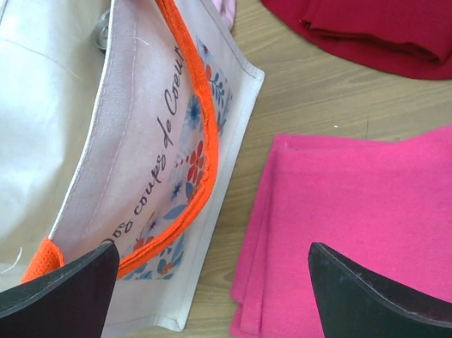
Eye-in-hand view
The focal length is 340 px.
Prompt: Seen in the photo, is the canvas bag at column 158, row 132 positioned left or right of the pink cloth at column 406, row 208?
Response: left

Prompt: is the canvas bag at column 158, row 132 down or up from the pink cloth at column 406, row 208 in the frame
Response: up

